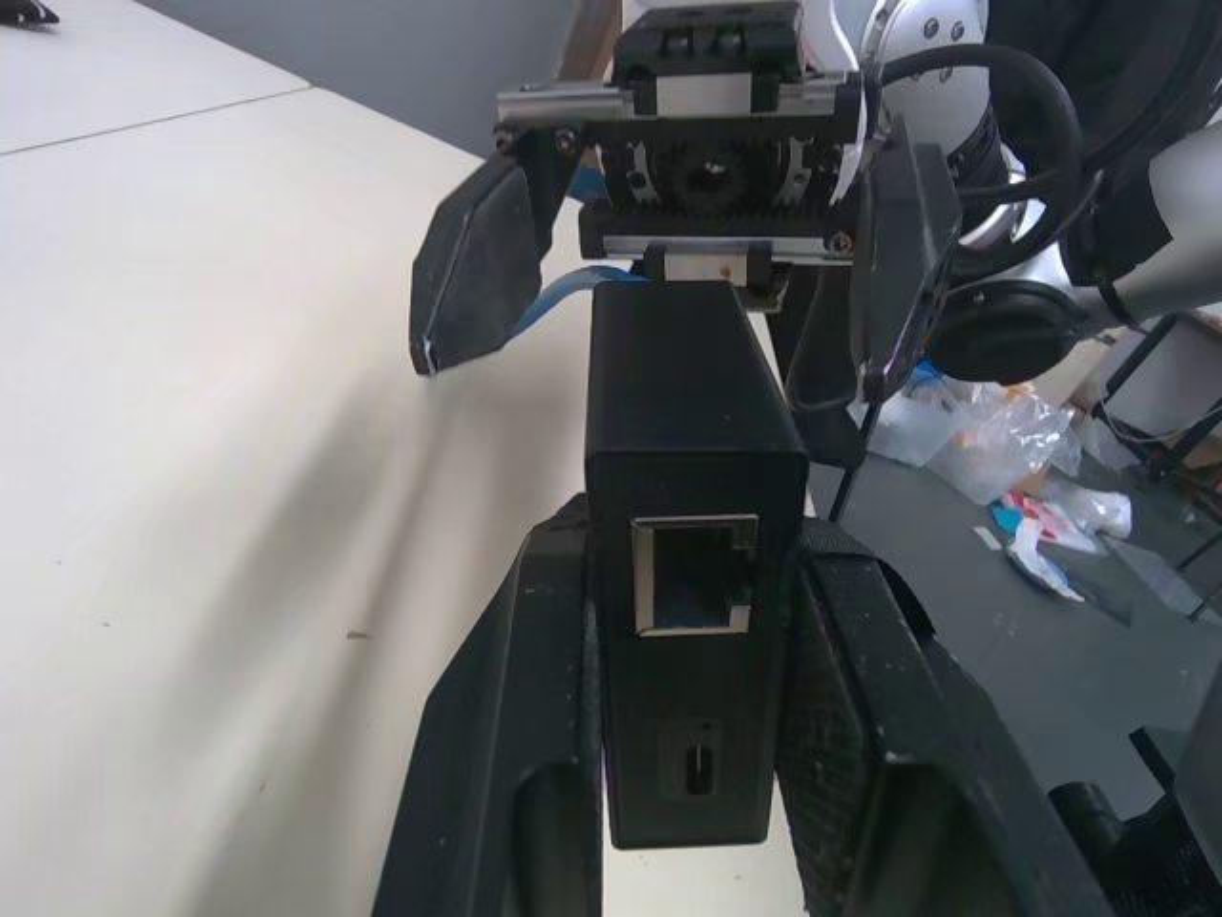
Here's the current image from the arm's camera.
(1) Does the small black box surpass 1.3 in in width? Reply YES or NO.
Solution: NO
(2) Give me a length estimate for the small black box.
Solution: 3.1 in
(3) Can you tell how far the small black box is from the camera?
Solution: 2.8 in
